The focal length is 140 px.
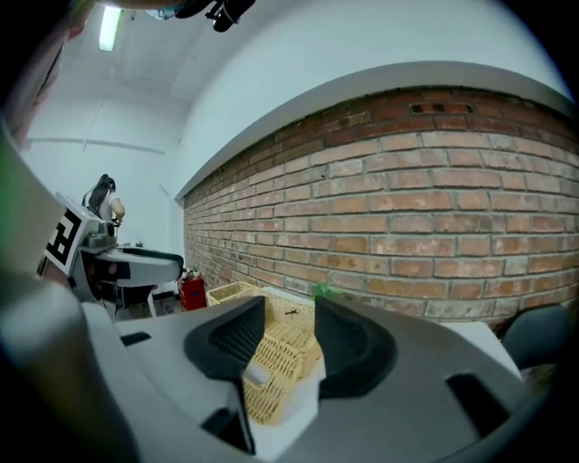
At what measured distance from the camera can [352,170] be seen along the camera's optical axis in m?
0.374

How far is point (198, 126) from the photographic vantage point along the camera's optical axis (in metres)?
0.928

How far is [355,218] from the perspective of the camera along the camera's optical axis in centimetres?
37.4

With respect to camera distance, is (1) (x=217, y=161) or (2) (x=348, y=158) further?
(1) (x=217, y=161)

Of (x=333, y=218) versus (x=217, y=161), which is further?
(x=217, y=161)

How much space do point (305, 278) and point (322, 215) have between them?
233 mm

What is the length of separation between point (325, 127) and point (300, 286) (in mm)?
591

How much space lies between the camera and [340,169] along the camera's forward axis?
1.298 feet

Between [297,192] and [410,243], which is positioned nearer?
[410,243]

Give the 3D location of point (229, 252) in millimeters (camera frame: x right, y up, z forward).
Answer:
(-372, -139, 793)

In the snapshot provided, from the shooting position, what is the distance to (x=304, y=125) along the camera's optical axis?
0.465 metres

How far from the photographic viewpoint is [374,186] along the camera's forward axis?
1.113 ft

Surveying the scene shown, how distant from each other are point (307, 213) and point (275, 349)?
0.393m

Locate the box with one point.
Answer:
(276, 357)

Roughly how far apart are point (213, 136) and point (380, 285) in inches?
41.64

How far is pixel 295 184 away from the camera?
0.499m

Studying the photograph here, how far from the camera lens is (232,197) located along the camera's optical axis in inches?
30.26

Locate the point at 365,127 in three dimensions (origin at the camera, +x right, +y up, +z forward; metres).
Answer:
(0.237, 0.323, 0.335)
